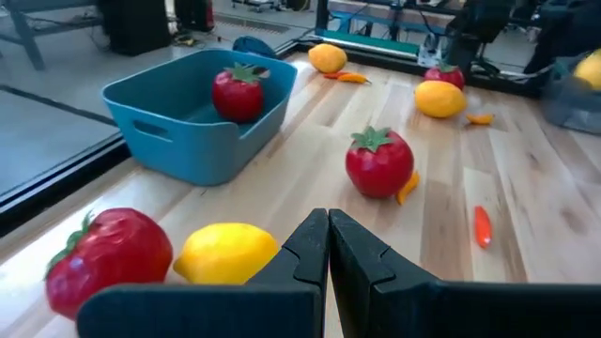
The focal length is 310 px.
To slide the lemon at pixel (225, 253) away from the red tomato at pixel (103, 258), which way should I push it, left or right, from the camera's view?
Answer:
right
If a divider is placed between the red tomato at pixel (103, 258) and the lemon at pixel (225, 253), on which side of it in the image does the red tomato at pixel (103, 258) end up, right or left?
Answer:
left
